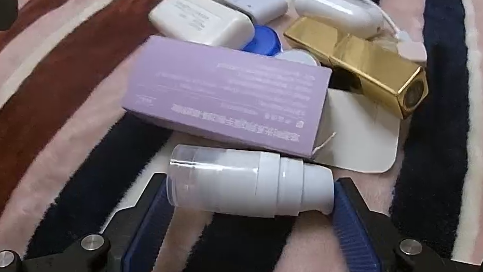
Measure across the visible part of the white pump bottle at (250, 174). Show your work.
True span ~ 2.4 cm
Endpoints: (247, 216), (253, 150)
Apparent span = sqrt((253 - 247)**2 + (216 - 150)**2) = 66 px
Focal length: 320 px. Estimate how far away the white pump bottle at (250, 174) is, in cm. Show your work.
Distance = focal length * true span / apparent span = 320 * 2.4 / 66 = 11.6 cm
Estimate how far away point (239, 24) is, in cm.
16.7
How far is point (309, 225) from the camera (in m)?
0.12
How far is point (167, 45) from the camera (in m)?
0.14
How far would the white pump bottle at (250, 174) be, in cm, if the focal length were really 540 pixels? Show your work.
Distance = focal length * true span / apparent span = 540 * 2.4 / 66 = 19.6 cm
